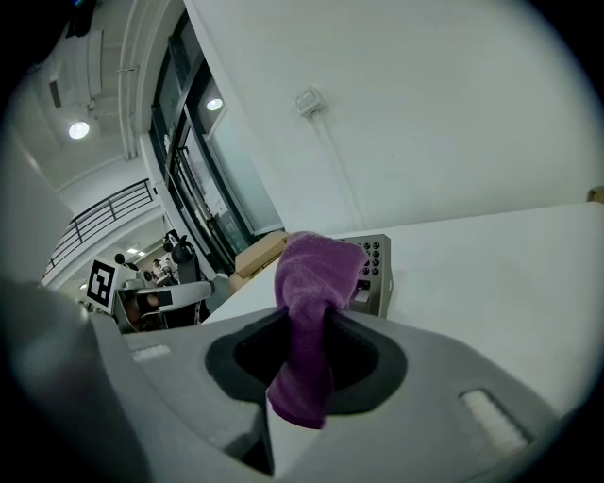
Q: Compare the spot at pixel (209, 271) with the spot at pixel (268, 217): which one is closer to the camera?
A. the spot at pixel (268, 217)
B. the spot at pixel (209, 271)
A: A.
Q: distance camera the spot at pixel (175, 190)
A. 360.5 cm
B. 252.5 cm
A: B.
Q: How far into the scene is the spot at pixel (326, 246), counting from the camera?
A. 45.4 cm
B. 22.1 cm
C. 93.6 cm
D. 10.7 cm
A: D.
Q: Does the camera see the spot at pixel (272, 319) at a greater distance than the spot at pixel (432, 250)?
A. Yes
B. No
A: B.
Q: Guess how far the spot at pixel (396, 266) is from the lens.
A. 14.1 cm
B. 7.7 cm
C. 25.6 cm
D. 46.7 cm
A: C.
